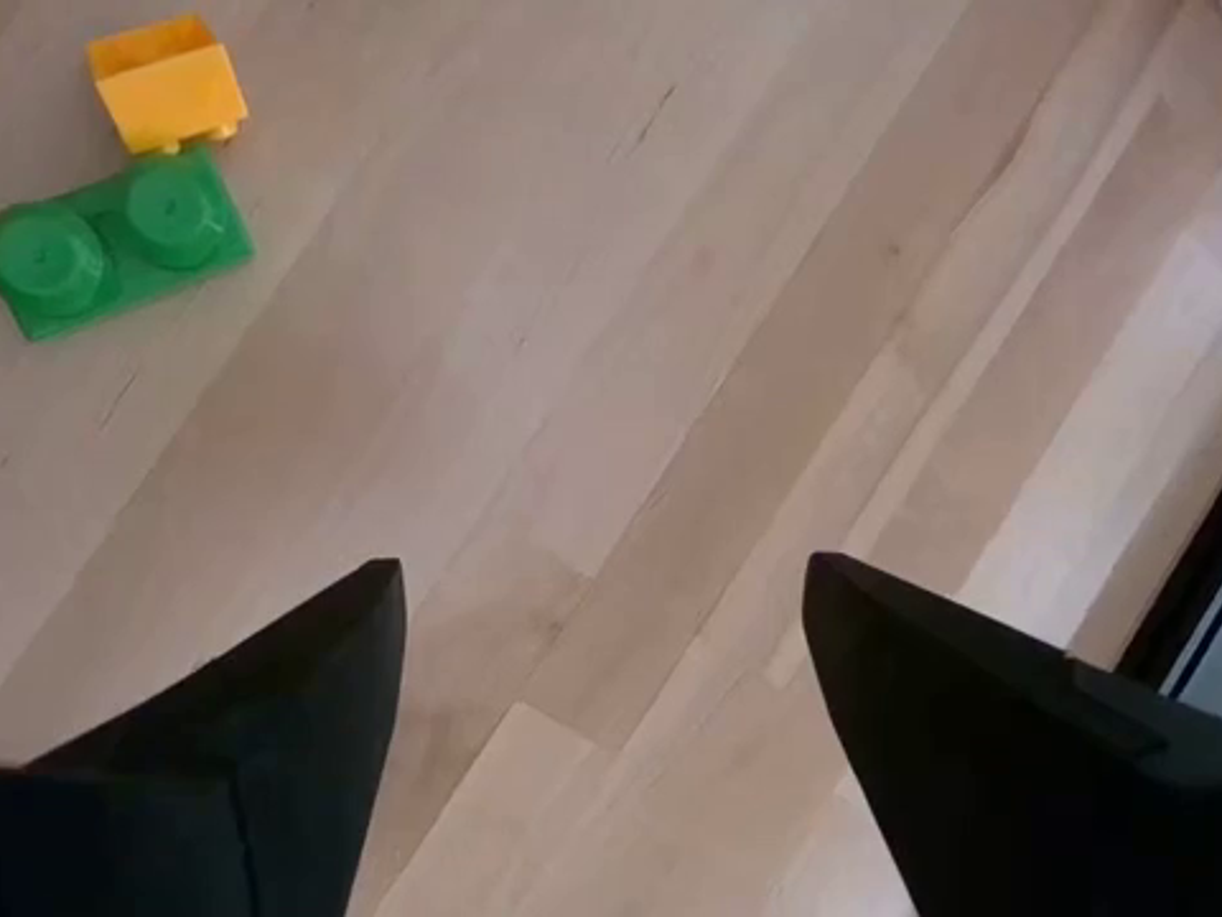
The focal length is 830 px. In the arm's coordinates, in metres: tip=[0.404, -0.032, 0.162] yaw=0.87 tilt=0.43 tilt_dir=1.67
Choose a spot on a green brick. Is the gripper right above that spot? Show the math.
Green brick: pixel (105, 245)
Spot straight below the gripper: (389, 488)
Error right in the image ≈ -0.076 m
Error up in the image ≈ 0.065 m
Image right, in the arm's axes = (cos(yaw), sin(yaw)) = (cos(0.87), sin(0.87)) = (0.645, 0.764)
Image up, in the arm's axes = (-sin(yaw), cos(yaw)) = (-0.764, 0.645)
Move = error right × image right + error up × image up = -0.076 × (0.645, 0.764) + 0.065 × (-0.764, 0.645) = (-0.099, -0.016) m
Target = tip + move = (0.404, -0.032) + (-0.099, -0.016) = (0.305, -0.048) m
Length of the move = √((-0.099)² + (-0.016)²) = 0.100 m
Lined up (within 0.02 m)? 0.100 ≥ 0.02, so no
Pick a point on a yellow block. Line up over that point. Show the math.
Yellow block: pixel (161, 67)
Spot straight below the gripper: (389, 488)
Error right in the image ≈ -0.062 m
Error up in the image ≈ 0.109 m
Image right, in the arm's axes = (cos(yaw), sin(yaw)) = (cos(0.87), sin(0.87)) = (0.645, 0.764)
Image up, in the arm's axes = (-sin(yaw), cos(yaw)) = (-0.764, 0.645)
Move = error right × image right + error up × image up = -0.062 × (0.645, 0.764) + 0.109 × (-0.764, 0.645) = (-0.123, 0.023) m
Target = tip + move = (0.404, -0.032) + (-0.123, 0.023) = (0.281, -0.009) m
Length of the move = √((-0.123)² + 0.023²) = 0.125 m
Lined up before moving (within 0.02 m)? 0.125 ≥ 0.02, so no
